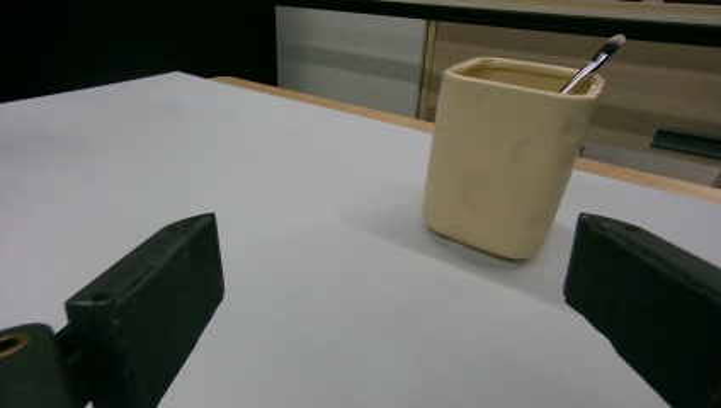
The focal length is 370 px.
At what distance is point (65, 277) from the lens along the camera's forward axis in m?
0.21

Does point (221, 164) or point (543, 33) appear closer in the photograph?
point (221, 164)

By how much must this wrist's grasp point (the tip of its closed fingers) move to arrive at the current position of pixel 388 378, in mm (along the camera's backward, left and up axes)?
(-49, -4, -70)

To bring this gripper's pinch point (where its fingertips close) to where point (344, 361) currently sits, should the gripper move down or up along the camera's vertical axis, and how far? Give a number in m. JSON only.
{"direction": "down", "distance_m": 0.065}

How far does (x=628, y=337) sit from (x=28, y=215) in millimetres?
342

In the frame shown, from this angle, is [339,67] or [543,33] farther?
[339,67]

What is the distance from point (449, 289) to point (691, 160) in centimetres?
135.1

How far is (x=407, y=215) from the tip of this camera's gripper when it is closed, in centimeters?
16.7

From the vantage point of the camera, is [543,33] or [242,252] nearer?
[242,252]

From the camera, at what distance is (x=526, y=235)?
8.63 inches

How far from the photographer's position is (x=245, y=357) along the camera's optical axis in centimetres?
16.8

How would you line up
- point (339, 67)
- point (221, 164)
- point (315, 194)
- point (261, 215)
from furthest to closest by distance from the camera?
point (339, 67)
point (221, 164)
point (315, 194)
point (261, 215)

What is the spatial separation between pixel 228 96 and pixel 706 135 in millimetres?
1334

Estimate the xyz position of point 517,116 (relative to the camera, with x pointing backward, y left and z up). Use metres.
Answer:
(-0.190, -0.082, 0.045)

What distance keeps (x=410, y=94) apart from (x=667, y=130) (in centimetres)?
86.6

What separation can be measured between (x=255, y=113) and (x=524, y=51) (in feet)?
3.63

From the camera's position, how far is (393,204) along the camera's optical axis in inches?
11.40

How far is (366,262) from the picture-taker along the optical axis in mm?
228

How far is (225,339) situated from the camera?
0.576 ft

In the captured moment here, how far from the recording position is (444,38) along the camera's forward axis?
136.7 cm

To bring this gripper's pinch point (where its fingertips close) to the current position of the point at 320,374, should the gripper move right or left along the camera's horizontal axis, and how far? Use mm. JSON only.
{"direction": "left", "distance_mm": 26}

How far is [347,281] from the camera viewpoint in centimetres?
21.4

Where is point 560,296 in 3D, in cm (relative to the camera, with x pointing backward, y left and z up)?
(-20.8, -11.4, -5.3)

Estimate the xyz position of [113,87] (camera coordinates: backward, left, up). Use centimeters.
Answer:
(-54.7, 36.8, 17.3)

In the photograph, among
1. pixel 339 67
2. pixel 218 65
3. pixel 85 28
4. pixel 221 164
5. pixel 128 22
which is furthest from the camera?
pixel 339 67

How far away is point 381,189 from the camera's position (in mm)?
309

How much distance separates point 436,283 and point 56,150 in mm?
375
